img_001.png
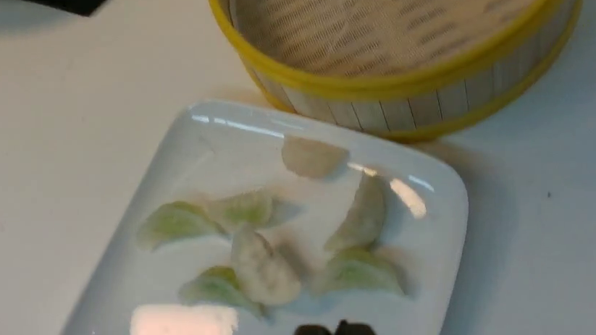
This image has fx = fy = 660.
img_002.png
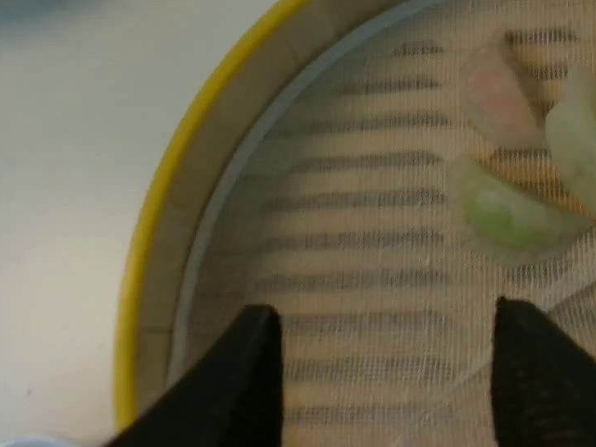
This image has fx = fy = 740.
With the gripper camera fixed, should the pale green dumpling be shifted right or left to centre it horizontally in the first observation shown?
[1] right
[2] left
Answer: [1]
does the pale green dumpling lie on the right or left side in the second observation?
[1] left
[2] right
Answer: [2]
